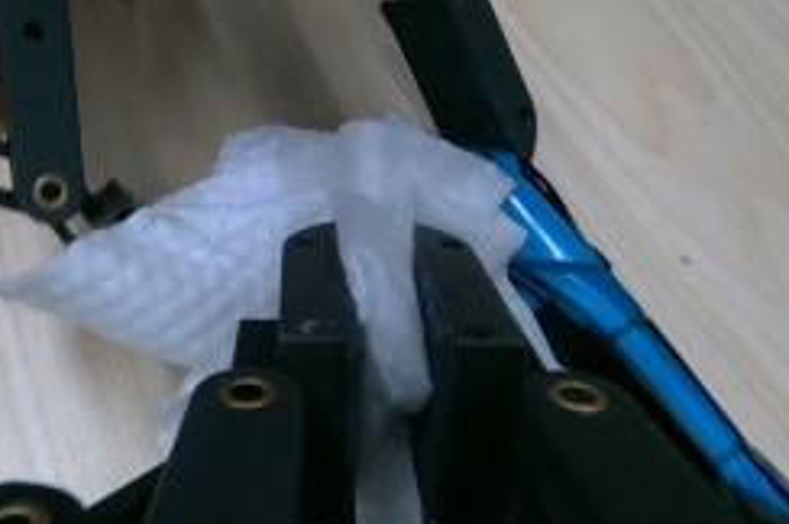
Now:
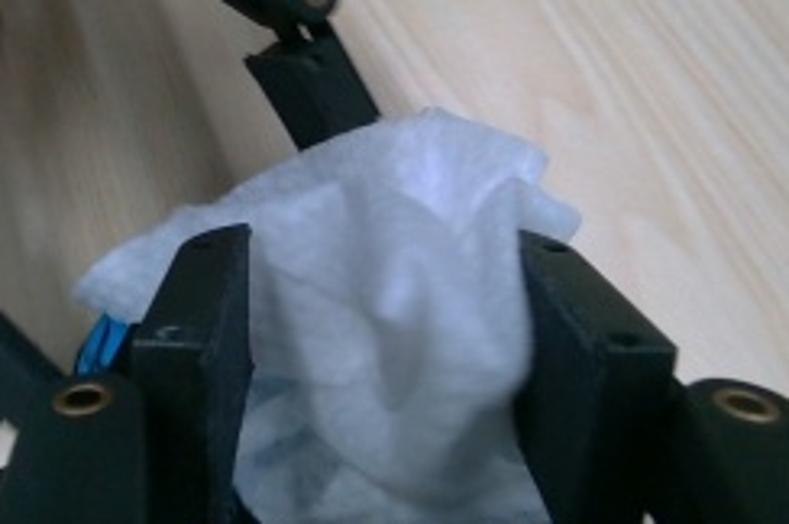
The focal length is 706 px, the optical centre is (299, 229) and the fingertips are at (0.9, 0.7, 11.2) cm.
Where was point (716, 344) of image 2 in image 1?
out of view
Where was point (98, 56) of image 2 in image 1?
[218, 23]
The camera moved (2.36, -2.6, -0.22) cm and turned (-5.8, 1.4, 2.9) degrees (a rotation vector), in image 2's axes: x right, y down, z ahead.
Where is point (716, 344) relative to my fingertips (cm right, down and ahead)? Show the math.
Same point in image 1: out of view, so can't triangulate
Depth by eye ≈ 15.0 cm
Right of the camera = (x - centre x) × depth / focal length = (716 - 299) × 15.0 / 706 = 8.9 cm
Down from the camera = (y - centre y) × depth / focal length = (344 - 229) × 15.0 / 706 = 2.4 cm
From the fingertips = (right, down, depth) - fingertips = (8.9, 2.4, 15.0) - (0.9, 0.7, 11.2) = (8.0, 1.7, 3.8) cm
Between the fingers? no
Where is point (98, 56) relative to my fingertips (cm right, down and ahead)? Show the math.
Same point in image 1: (218, 23)
Lens distortion: small
Corrected for the turn = (218, 23) rotated by (5.8, -1.4, -2.9) degrees = (185, -53)
Parallax in y = -53 - 56 = -109 px
Pixels from centre = -53 - 229 = -282 px
Depth = (focal length × move down - pixels from centre × move ahead) / parallax = (706 × (-2.6) - (-282) × (-0.22)) / (-109) = (-1835.6 - 62.04) / (-109) = -1897.64 / (-109) = 17.4 cm
Right of the camera = (x - centre x) × depth / focal length = (98 - 299) × 17.4 / 706 = -5.0 cm
Down from the camera = (y - centre y) × depth / focal length = (56 - 229) × 17.4 / 706 = -4.3 cm
From the fingertips = (right, down, depth) - fingertips = (-5.0, -4.3, 17.4) - (0.9, 0.7, 11.2) = (-5.9, -5.0, 6.2) cm
Between the fingers? no
